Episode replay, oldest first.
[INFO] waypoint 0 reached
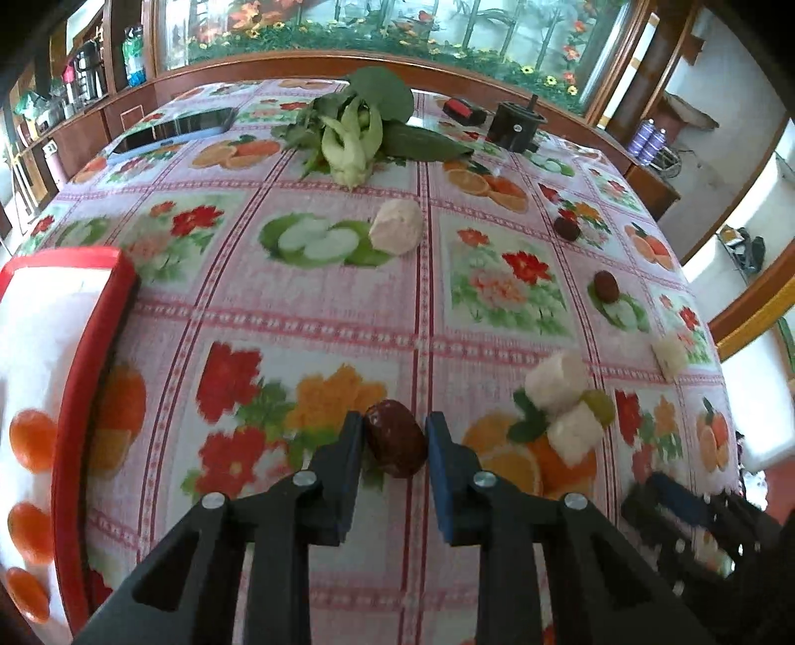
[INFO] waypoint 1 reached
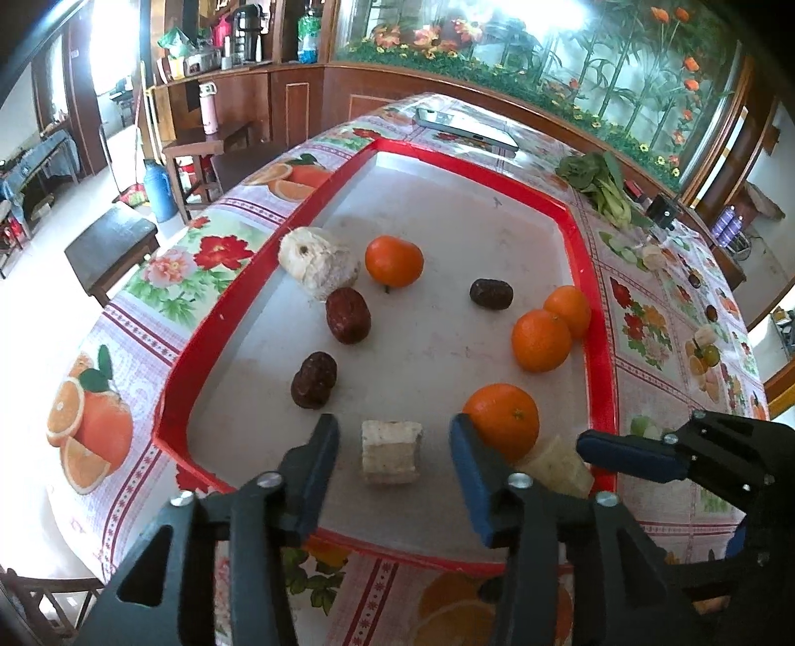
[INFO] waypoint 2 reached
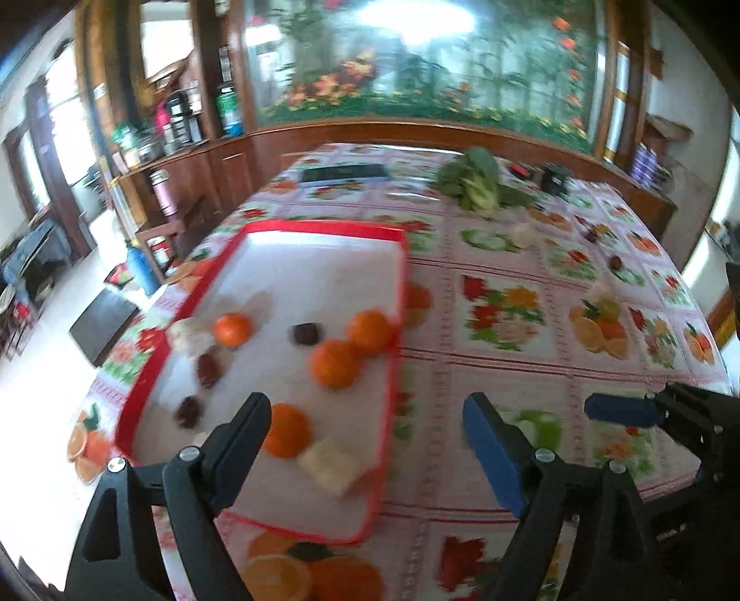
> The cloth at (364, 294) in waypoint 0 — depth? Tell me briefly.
163 millimeters, roughly.
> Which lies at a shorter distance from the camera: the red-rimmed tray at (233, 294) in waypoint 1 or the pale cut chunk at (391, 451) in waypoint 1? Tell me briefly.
Going with the pale cut chunk.
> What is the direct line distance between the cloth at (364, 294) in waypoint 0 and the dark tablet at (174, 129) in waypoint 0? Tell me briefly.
Close to 340 millimeters.
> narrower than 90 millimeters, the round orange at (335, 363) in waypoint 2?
Yes
